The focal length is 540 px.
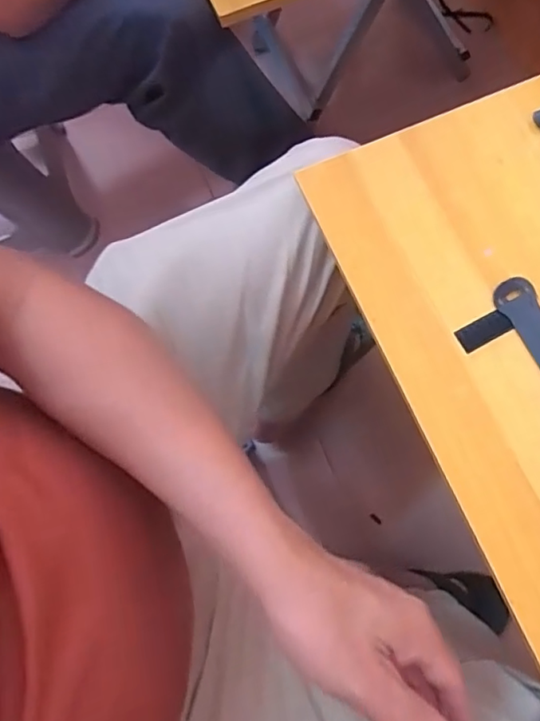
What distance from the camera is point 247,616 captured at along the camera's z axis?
44.0 cm

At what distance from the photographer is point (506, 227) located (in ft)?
1.322

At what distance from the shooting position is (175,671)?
40.1 cm

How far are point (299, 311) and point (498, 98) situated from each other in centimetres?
26.3

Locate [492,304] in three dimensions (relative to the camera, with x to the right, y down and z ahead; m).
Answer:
(0.175, -0.045, 0.393)

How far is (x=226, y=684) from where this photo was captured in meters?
0.430

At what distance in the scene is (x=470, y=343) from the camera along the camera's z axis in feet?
1.293

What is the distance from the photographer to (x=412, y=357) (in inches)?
15.79

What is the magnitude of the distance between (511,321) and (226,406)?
0.263 m

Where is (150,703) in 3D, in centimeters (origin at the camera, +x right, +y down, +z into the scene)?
(-6.2, 19.5, 37.2)

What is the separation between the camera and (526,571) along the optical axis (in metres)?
0.359

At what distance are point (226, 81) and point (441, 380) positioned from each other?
397 millimetres

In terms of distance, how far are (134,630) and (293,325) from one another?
0.250m

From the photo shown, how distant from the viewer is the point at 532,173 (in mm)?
413

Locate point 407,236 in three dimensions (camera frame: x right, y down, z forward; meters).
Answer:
(0.112, -0.101, 0.409)

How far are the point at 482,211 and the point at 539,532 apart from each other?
243 mm

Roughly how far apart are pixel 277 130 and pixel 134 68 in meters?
0.166

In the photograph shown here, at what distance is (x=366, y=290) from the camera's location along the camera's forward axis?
16.38 inches
